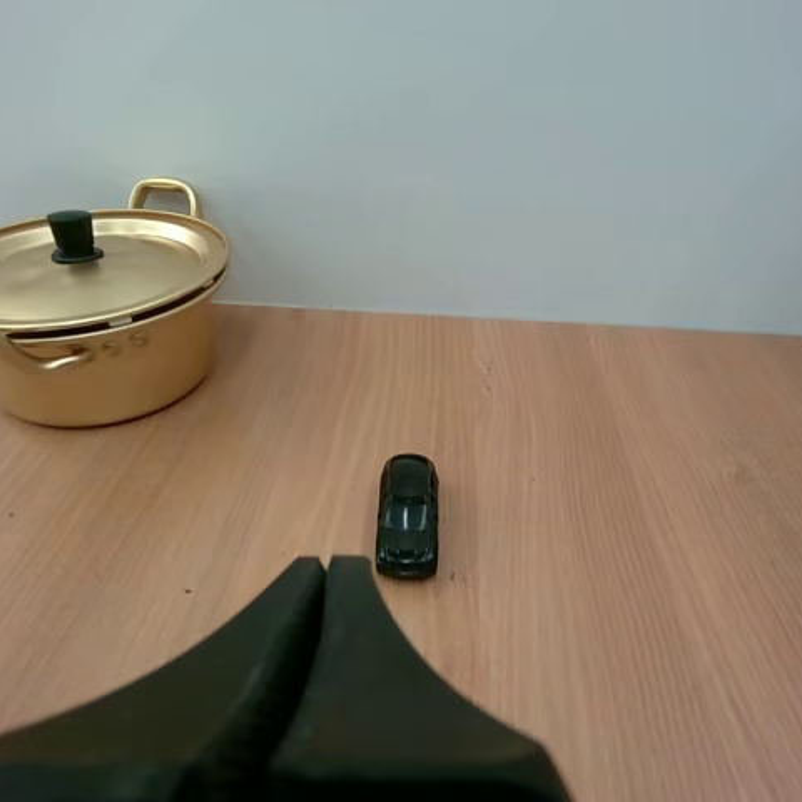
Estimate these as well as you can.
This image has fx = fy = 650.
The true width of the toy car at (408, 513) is 3 cm.
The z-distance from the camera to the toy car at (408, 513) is 28 cm.
